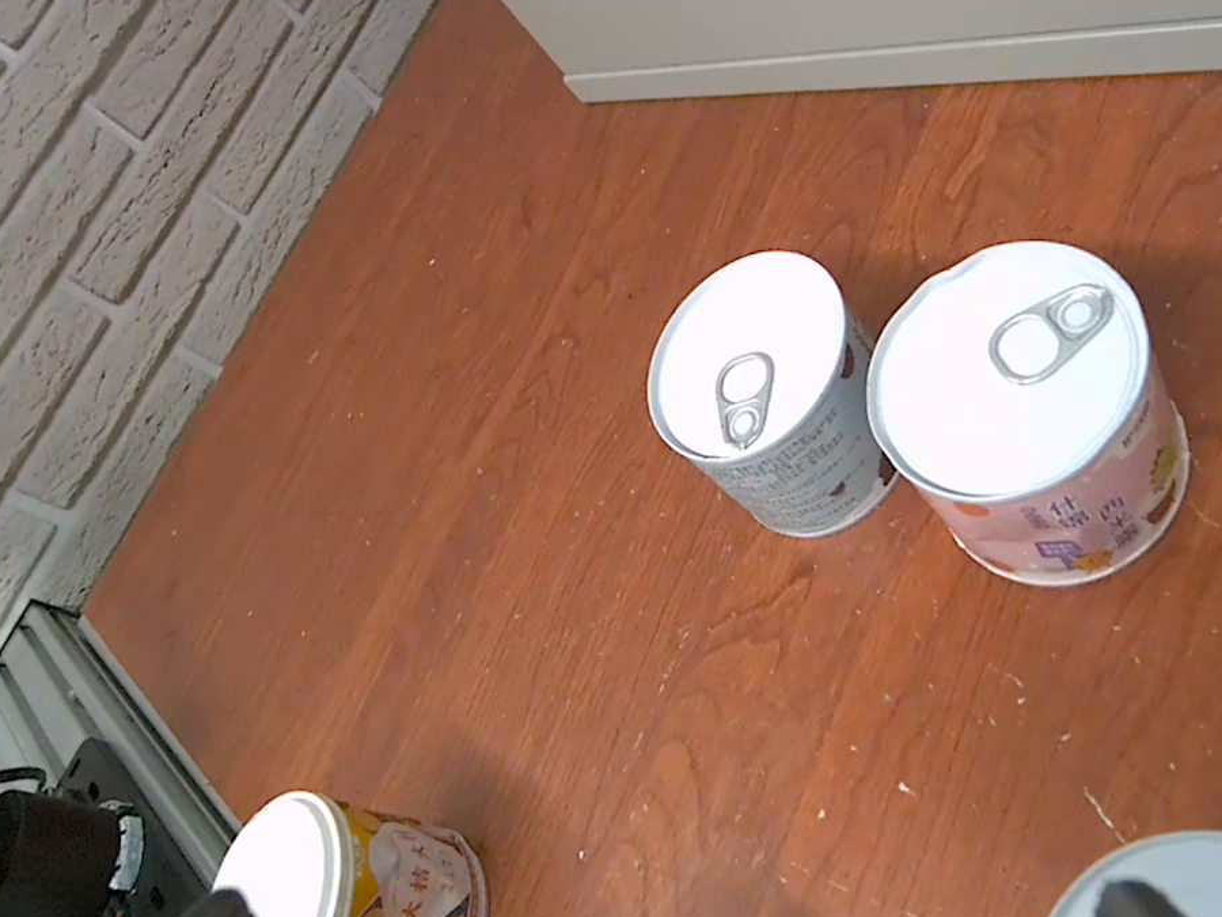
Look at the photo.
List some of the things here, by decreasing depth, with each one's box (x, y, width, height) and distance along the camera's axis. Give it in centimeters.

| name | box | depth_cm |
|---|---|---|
| white can | [648, 251, 248, 287] | 29.9 |
| white can | [869, 242, 320, 344] | 24.4 |

